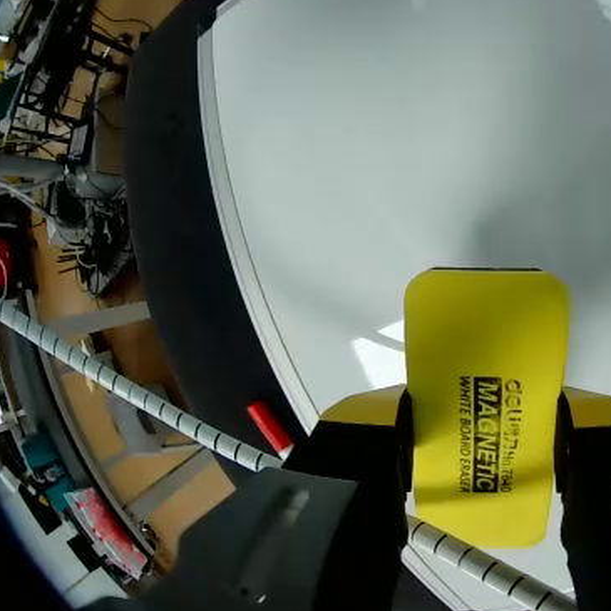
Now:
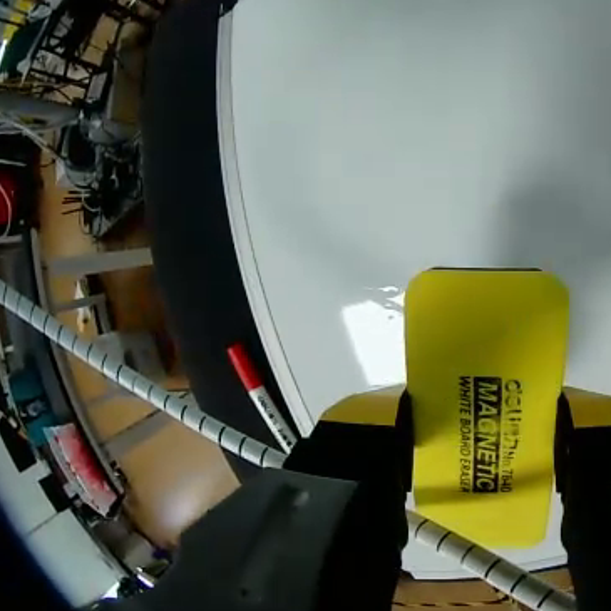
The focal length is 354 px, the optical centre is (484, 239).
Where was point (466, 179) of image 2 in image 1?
[481, 177]
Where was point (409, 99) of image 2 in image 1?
[411, 100]
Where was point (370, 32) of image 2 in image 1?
[362, 36]
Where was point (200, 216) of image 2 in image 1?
[193, 248]
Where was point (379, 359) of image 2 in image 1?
hidden
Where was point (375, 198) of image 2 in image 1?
[386, 206]
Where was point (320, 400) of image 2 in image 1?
hidden
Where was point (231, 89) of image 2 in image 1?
[216, 109]
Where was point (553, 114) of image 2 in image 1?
[560, 103]
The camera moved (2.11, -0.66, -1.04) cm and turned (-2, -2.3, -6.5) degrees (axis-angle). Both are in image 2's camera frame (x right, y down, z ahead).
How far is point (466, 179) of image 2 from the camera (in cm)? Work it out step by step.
Same point in image 1: (481, 177)
Lens distortion: small
Corrected for the turn = (481, 177) rotated by (2, 2.3, 6.5) degrees = (503, 165)
Shift in x = 503 − 466 = 37 px
Pixels from centre = 503 − 484 = 19 px
Depth = (focal length × move right − pixels from centre × move ahead) / shift = (354 × 2.11 − 19 × (-1.04)) / 37 = (746.94 − (-19.76)) / 37 = 766.7 / 37 = 20.7 cm
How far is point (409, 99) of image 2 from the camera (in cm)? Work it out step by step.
Same point in image 1: (411, 100)
Lens distortion: too large to triangulate
Estimated depth ≈ 20.5 cm
